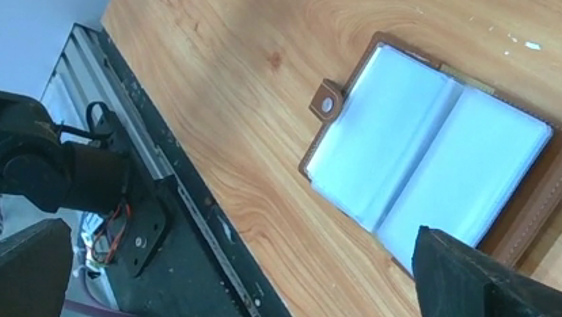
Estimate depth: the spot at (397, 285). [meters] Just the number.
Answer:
0.321
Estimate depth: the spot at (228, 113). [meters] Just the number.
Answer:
0.474
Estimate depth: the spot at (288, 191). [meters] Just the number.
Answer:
0.401
